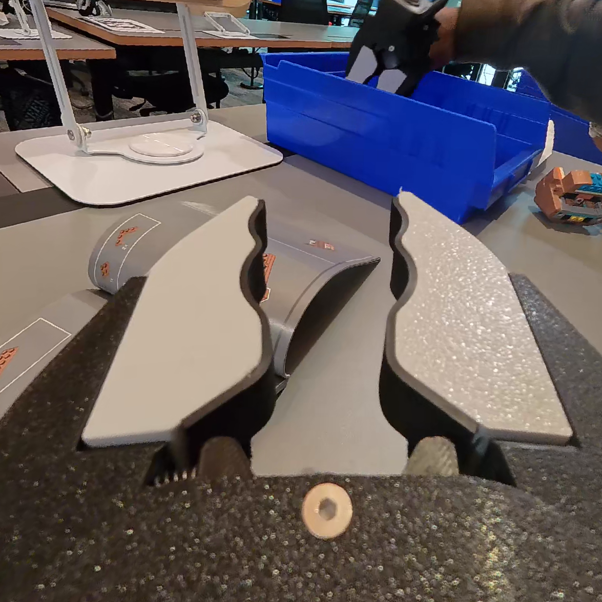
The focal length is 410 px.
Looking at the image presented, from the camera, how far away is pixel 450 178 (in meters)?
0.355

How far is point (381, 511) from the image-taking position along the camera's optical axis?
0.178 ft

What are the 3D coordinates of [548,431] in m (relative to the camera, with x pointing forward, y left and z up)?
(0.064, -0.038, -0.019)

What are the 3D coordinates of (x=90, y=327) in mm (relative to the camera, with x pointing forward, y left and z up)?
(85, 40, -4)

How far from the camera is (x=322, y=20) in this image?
287.3 centimetres

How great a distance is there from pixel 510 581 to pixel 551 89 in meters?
0.491

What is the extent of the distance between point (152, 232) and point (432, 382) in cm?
20.0

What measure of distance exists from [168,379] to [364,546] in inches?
1.58

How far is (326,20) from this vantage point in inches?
113.77

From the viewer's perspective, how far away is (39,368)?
20.4 centimetres

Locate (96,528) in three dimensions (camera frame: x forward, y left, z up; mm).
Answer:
(57, 24, -26)

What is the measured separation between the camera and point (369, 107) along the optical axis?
37.1 cm

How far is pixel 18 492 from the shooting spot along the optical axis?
0.208ft

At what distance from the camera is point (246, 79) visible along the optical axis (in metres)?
4.252

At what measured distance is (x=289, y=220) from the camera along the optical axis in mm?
352

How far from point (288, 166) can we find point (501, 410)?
0.416 metres

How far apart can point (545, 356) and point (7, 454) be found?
0.087 m
